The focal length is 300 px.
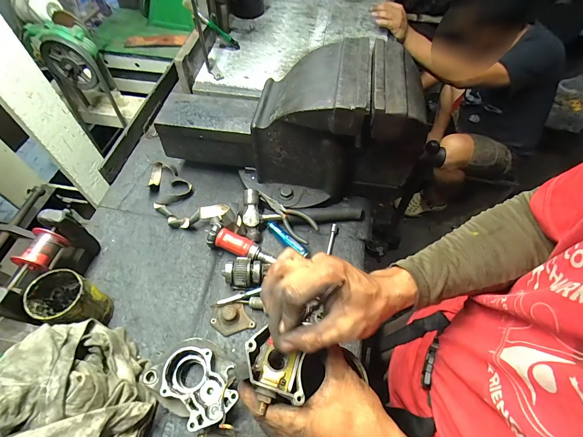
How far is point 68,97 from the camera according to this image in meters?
0.906

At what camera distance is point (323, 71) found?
0.515m

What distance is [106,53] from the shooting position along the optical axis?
1.125m

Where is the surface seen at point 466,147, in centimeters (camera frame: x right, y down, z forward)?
(71.2, -28.8, 123.1)

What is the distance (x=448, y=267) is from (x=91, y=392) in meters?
0.451

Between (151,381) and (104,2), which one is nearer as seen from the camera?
(151,381)

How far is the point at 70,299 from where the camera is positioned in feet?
1.681

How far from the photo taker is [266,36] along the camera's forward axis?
1028 mm

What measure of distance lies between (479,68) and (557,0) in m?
0.919

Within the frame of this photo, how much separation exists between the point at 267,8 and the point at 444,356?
1.267m

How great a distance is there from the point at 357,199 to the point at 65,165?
0.683 meters

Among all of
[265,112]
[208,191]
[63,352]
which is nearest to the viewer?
[63,352]

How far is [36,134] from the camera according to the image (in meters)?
0.626

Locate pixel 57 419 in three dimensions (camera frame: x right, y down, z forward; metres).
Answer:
(-0.272, 0.234, 0.352)

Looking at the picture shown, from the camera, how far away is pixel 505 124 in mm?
1279

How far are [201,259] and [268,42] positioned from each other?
798mm

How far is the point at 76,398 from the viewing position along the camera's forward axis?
0.366m

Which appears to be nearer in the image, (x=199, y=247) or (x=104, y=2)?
(x=199, y=247)

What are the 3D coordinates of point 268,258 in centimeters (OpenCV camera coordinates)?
(-4.4, 7.7, 58.1)

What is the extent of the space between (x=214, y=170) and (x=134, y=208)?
7.81 inches

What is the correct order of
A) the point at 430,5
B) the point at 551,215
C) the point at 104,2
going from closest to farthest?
the point at 551,215
the point at 104,2
the point at 430,5

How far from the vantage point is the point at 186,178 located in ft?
2.344

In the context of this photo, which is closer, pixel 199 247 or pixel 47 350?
pixel 47 350
